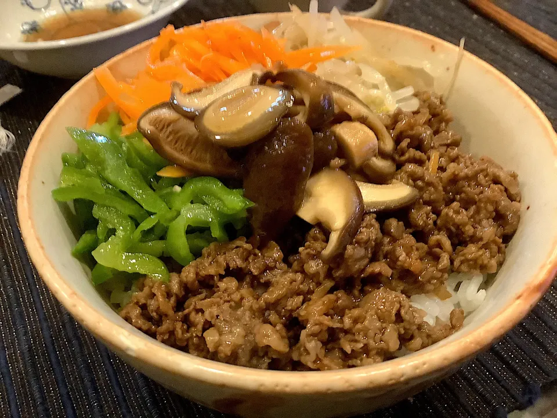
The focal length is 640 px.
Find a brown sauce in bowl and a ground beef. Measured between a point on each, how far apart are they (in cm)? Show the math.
Brown sauce in bowl: at (81, 24), depth: about 32.8 cm
Ground beef: at (358, 278), depth: about 18.1 cm
Difference in the image plane: about 16.9 cm
Depth difference = 32.8 - 18.1 = 14.7 cm
Straight-line distance = sqrt(difference in the image plane^2 + depth difference^2) = sqrt(16.9^2 + 14.7^2) = 22.4 cm
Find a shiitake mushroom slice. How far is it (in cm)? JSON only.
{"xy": [277, 176], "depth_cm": 17.6}
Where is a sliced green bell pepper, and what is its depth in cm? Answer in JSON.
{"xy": [116, 168], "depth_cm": 18.9}
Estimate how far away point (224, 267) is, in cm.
17.9
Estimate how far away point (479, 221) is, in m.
0.19
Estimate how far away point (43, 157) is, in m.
0.19
